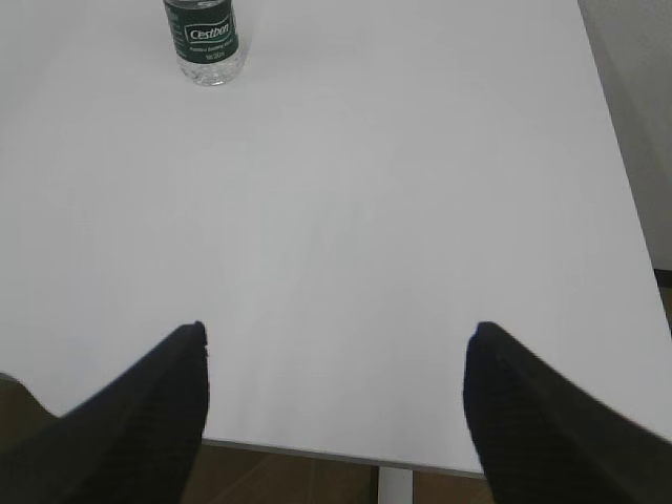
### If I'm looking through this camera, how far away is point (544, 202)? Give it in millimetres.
429 mm

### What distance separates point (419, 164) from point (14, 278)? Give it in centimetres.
32.6 cm

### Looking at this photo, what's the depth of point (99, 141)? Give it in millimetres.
453 mm

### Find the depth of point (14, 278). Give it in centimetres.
37.1 cm

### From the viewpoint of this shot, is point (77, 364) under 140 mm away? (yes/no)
no

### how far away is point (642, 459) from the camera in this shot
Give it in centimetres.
6.9 cm

